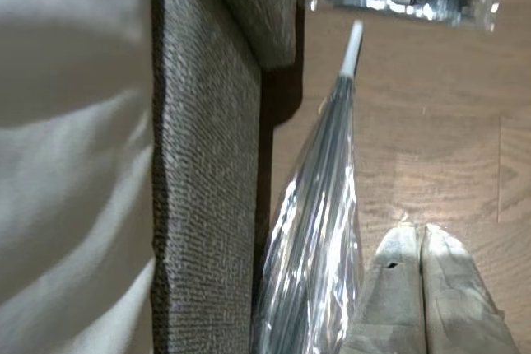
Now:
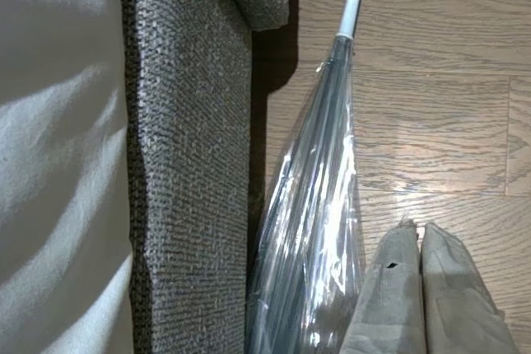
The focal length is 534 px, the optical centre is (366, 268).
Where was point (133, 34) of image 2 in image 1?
[160, 64]
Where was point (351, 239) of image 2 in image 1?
[351, 263]
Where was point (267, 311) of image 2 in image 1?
[270, 331]
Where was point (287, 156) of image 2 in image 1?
[292, 183]
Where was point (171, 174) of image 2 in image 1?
[190, 189]
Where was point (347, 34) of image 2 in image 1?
[348, 72]
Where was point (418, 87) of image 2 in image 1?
[415, 122]
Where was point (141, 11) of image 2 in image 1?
[167, 44]
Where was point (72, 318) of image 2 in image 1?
[103, 308]
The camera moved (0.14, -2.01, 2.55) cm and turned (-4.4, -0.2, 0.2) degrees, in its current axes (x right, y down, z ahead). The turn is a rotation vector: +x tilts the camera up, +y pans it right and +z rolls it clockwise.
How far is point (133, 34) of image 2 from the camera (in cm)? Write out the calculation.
Match in image 1: (160, 64)
Lens distortion: small
With the camera's turn undone = (160, 64) rotated by (4.4, 0.2, -0.2) degrees = (155, 17)
Parallax in x = 155 - 133 = 22 px
Pixels from centre = 155 - 366 = -211 px
Depth = (focal length × move right - pixels from centre × move ahead) / parallax = (534 × 0.14 - (-211) × 2.55) / 22 = (74.76 - (-538.05)) / 22 = 612.81 / 22 = 27.9 cm
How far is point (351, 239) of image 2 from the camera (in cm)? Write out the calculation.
Match in image 1: (351, 263)
Lens distortion: small
With the camera's turn undone = (351, 263) rotated by (4.4, 0.2, -0.2) degrees = (353, 222)
Parallax in y = 222 - 239 = -17 px
Pixels from centre = 222 - 268 = -46 px
Depth = (focal length × move down - pixels from centre × move ahead) / parallax = (534 × (-2.01) - (-46) × 2.55) / (-17) = (-1073.34 - (-117.3)) / (-17) = -956.04 / (-17) = 56.2 cm
